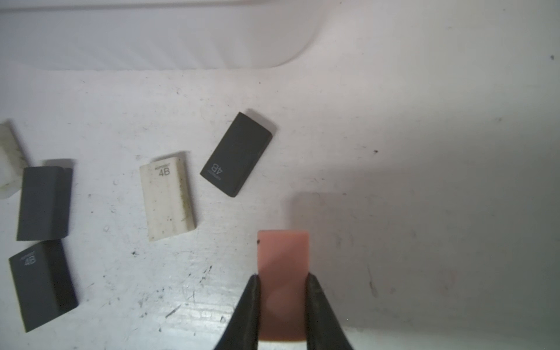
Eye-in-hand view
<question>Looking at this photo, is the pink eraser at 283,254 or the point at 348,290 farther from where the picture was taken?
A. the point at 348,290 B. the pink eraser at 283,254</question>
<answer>A</answer>
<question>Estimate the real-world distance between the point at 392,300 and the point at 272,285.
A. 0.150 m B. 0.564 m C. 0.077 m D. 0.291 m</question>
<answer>C</answer>
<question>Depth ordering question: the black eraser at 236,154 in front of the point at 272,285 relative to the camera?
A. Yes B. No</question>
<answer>B</answer>
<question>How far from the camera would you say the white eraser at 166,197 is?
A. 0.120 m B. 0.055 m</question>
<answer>A</answer>
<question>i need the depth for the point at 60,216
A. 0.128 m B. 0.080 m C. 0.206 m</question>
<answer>A</answer>
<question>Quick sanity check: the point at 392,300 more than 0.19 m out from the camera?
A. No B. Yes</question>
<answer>A</answer>
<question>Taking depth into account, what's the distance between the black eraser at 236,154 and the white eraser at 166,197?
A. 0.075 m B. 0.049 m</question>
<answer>B</answer>
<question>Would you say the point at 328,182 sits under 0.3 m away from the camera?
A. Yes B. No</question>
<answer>A</answer>
